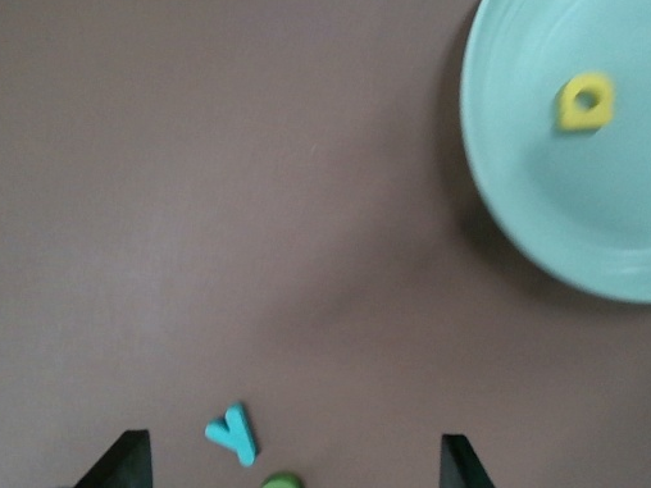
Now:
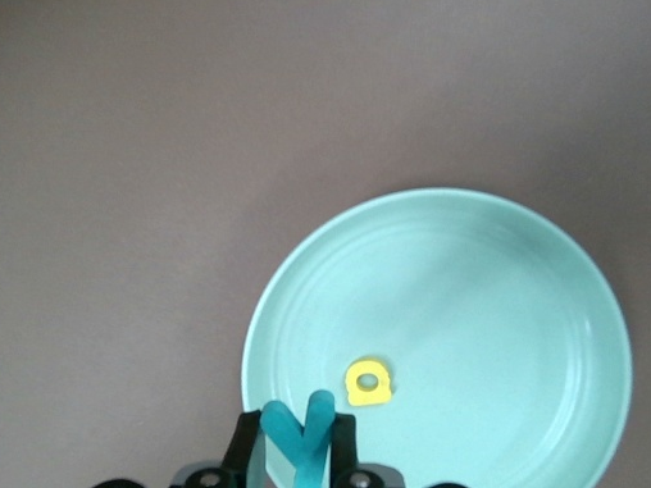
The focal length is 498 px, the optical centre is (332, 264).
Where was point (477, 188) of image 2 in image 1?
out of view
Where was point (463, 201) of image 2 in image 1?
out of view
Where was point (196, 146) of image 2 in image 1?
out of view
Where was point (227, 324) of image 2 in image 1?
[427, 33]
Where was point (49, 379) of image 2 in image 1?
[212, 93]
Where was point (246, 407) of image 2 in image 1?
[465, 105]
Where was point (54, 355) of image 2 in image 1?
[220, 63]
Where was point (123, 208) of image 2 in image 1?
out of view
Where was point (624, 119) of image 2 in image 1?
out of view
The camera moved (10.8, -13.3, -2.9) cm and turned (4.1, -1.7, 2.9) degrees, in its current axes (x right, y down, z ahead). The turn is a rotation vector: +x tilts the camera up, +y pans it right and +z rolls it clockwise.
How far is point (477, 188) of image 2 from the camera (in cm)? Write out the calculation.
Same point in image 1: out of view, so can't triangulate
Depth by eye ≈ 26.6 cm
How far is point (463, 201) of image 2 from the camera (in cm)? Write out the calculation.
Same point in image 1: out of view, so can't triangulate
Depth by eye ≈ 24.7 cm
